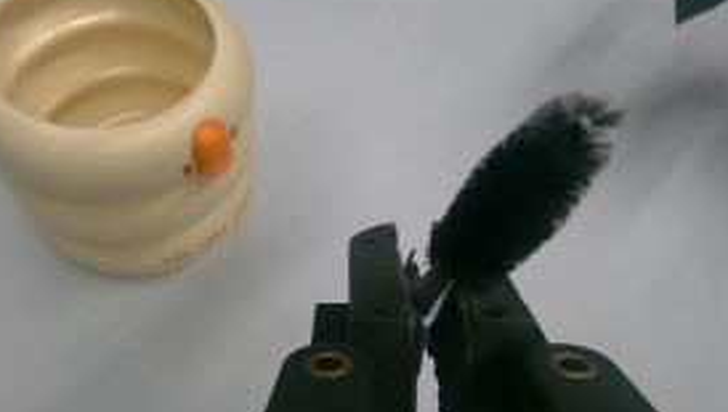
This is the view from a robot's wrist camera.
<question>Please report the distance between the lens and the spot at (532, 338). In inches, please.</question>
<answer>3.2 inches</answer>
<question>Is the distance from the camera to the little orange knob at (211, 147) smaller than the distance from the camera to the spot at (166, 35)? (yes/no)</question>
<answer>Yes</answer>
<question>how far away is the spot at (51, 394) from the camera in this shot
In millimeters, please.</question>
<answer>236 millimeters</answer>
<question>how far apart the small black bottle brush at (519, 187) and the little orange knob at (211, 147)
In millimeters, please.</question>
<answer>144 millimeters</answer>
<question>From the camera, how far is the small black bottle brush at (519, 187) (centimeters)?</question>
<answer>7.7 centimeters</answer>
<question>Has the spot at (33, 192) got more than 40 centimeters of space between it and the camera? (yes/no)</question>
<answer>No</answer>
